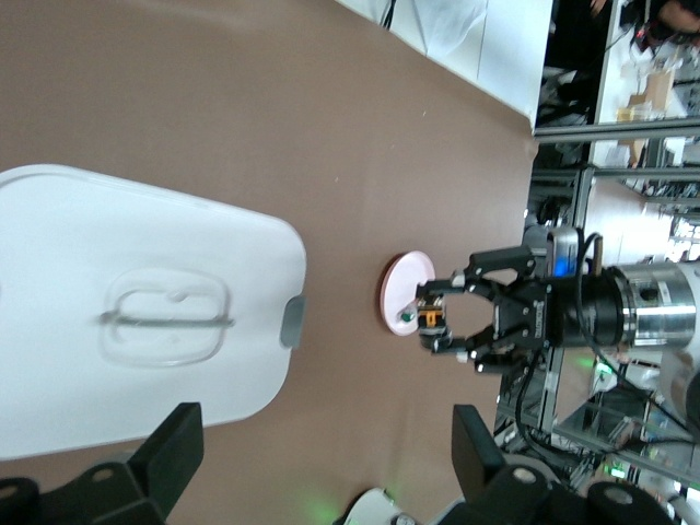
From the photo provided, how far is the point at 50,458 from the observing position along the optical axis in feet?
1.61

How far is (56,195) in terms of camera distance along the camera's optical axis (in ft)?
1.08

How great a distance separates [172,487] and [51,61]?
48.9cm

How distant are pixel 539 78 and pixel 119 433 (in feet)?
4.65

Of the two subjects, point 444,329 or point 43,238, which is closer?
point 43,238

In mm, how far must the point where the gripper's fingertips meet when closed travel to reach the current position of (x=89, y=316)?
292

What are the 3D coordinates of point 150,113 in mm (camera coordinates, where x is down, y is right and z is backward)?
(-187, -246, -510)

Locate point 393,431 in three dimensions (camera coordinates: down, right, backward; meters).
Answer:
(0.389, 0.094, -1.001)

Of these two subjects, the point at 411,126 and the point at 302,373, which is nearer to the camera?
the point at 302,373

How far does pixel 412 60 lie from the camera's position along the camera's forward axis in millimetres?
847

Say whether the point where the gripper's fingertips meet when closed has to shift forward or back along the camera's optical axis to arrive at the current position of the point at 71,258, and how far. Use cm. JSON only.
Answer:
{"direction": "forward", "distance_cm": 18.0}

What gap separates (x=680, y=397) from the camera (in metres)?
0.37

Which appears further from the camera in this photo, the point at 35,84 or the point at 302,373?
the point at 302,373

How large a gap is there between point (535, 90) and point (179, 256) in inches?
49.98

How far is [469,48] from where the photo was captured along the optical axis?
100.0 centimetres

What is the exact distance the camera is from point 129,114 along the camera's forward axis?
1.620 feet

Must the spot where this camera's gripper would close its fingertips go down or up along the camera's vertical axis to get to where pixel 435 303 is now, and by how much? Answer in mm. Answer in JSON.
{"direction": "up", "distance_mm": 25}

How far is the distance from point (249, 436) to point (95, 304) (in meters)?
0.42

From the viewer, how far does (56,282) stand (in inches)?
13.33

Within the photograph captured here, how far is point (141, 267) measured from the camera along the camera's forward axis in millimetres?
386

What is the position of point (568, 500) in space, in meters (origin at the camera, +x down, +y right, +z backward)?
(0.056, 0.052, -0.101)

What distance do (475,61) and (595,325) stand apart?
862 millimetres

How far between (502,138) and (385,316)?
641 millimetres

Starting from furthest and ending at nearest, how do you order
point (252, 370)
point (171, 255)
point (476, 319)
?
point (476, 319) > point (252, 370) > point (171, 255)

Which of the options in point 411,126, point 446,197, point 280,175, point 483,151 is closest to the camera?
point 280,175

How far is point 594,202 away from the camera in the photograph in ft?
6.29

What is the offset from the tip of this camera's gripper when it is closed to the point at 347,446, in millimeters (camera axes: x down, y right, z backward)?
(314, -3, -720)
